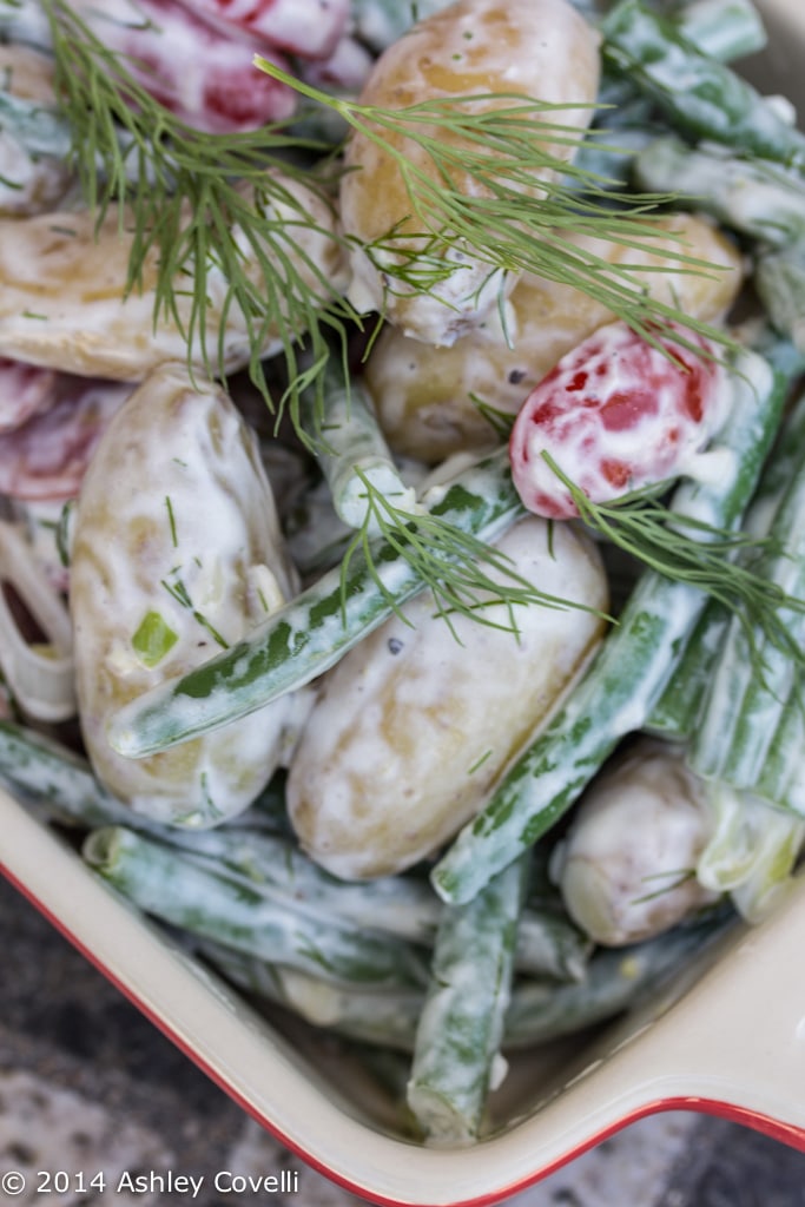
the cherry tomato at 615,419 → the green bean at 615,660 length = 3.0 cm
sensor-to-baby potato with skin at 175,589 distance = 23.3 cm
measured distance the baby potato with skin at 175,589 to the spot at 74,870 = 3.7 cm
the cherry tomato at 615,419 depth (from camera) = 22.8 cm
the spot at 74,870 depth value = 24.0 cm
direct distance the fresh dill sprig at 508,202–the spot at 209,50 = 5.0 cm
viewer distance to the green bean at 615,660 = 23.8 cm
